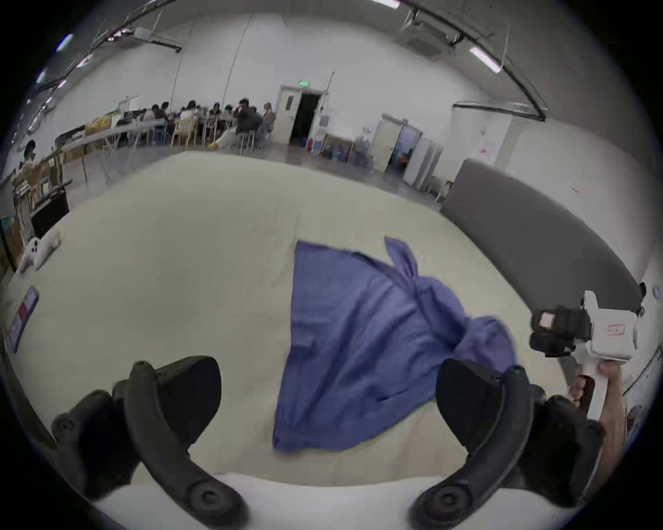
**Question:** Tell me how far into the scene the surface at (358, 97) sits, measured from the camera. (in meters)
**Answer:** 4.990 meters

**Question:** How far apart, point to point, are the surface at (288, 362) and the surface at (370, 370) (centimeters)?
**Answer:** 11.7 centimeters

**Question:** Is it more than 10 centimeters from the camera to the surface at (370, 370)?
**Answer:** Yes

